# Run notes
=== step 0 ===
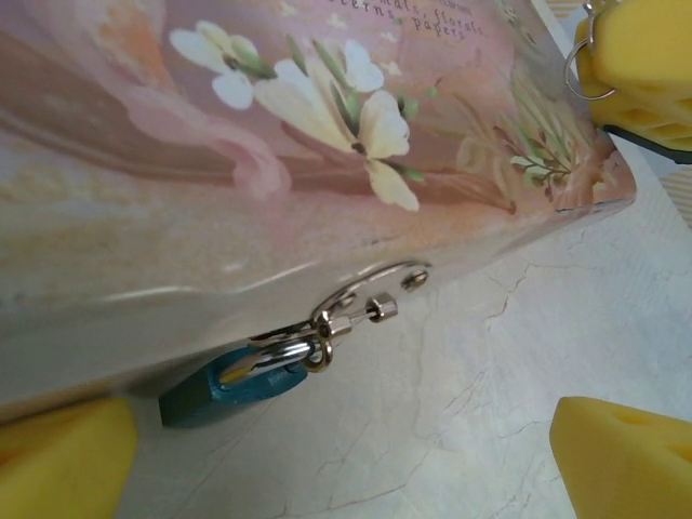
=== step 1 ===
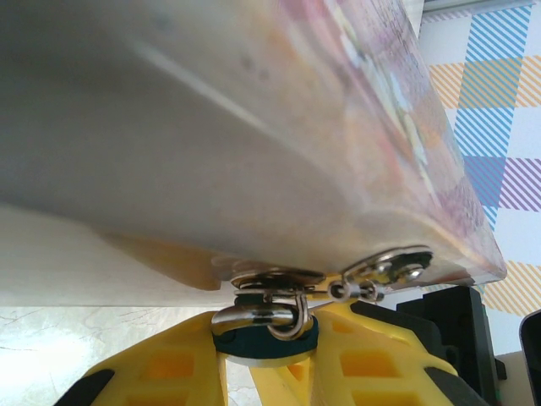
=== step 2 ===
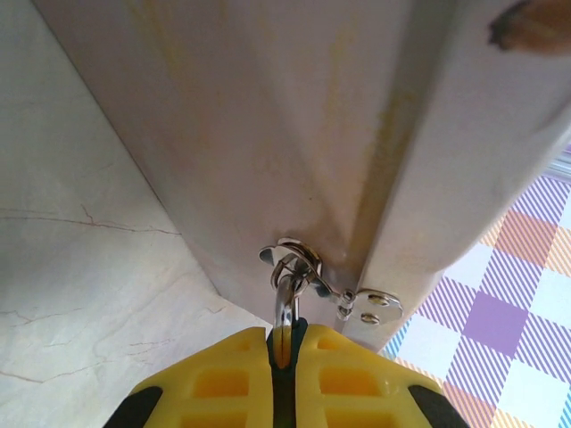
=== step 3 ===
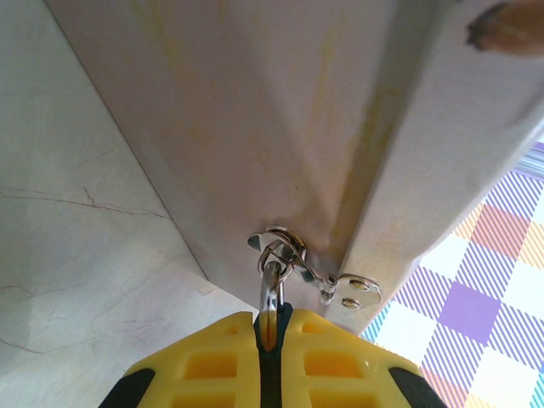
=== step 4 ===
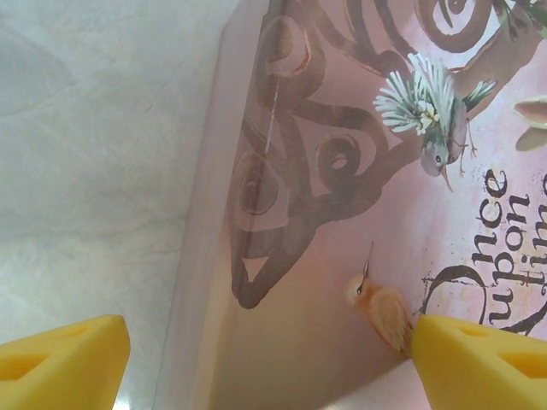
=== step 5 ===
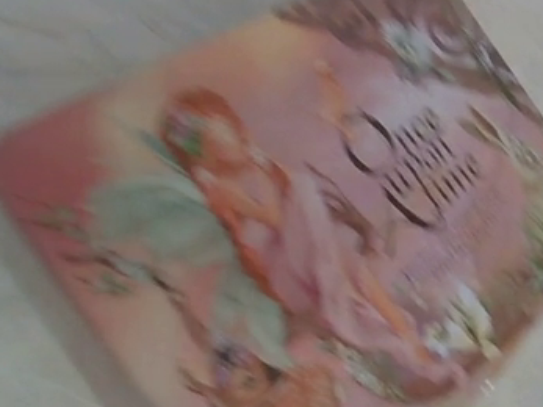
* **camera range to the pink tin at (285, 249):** 225 millimeters
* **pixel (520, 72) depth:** 456 millimeters
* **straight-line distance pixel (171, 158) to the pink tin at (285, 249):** 52 millimeters
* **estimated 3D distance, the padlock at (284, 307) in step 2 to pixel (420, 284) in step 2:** 32 millimeters
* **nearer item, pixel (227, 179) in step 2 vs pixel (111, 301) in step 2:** pixel (227, 179) in step 2
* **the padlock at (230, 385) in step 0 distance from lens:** 93 millimeters
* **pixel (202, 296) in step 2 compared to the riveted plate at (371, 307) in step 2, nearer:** the riveted plate at (371, 307) in step 2
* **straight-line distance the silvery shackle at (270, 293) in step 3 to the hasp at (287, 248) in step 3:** 13 millimeters
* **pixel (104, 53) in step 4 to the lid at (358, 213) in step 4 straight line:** 119 millimeters
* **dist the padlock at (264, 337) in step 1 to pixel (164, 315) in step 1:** 160 millimeters
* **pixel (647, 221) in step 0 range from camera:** 419 millimeters
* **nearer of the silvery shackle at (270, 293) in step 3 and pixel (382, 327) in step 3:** the silvery shackle at (270, 293) in step 3
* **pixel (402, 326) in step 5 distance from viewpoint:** 236 millimeters
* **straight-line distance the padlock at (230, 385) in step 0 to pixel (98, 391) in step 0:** 30 millimeters
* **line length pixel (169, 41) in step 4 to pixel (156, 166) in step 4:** 54 millimeters
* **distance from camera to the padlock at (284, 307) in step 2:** 84 millimeters
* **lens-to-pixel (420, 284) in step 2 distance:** 77 millimeters
